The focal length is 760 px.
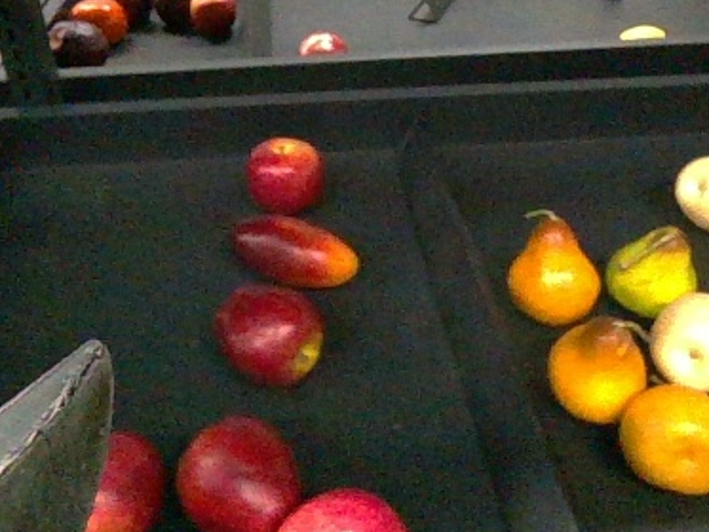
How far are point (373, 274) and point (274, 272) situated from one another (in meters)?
0.102

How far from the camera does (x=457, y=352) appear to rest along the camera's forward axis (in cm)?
65.7

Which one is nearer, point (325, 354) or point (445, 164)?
point (325, 354)

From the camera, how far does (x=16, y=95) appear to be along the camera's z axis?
922 millimetres

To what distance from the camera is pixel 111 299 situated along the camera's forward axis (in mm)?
726

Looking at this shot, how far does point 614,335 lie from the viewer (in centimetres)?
57.4

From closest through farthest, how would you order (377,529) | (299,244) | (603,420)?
(377,529) < (603,420) < (299,244)

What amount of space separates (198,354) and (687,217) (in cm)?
52.1

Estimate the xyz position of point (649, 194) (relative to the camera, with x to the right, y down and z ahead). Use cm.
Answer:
(32.5, -7.9, 82.6)

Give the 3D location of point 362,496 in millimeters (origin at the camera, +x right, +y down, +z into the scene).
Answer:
(5, 142, 478)

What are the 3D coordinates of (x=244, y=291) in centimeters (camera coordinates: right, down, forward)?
(-9.2, 2.1, 63.9)

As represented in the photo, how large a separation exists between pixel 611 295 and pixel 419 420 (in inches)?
8.83

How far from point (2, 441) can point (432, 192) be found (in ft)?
2.286

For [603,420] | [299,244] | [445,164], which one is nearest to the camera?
[603,420]

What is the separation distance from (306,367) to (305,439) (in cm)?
5.8

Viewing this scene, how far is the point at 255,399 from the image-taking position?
626mm

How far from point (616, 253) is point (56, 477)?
667 millimetres

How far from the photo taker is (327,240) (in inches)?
28.41

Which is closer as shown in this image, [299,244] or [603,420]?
[603,420]

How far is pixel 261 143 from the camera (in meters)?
0.914

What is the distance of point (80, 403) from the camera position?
89 millimetres

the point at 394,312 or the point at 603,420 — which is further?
the point at 394,312

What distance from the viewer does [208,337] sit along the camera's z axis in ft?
2.247
